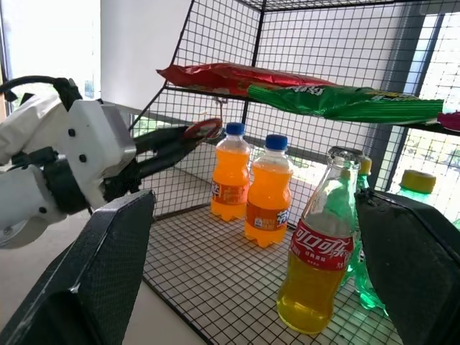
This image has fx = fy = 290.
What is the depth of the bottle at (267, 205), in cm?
42.7
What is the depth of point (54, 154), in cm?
21.9
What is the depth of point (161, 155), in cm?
24.5
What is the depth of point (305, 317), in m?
0.280
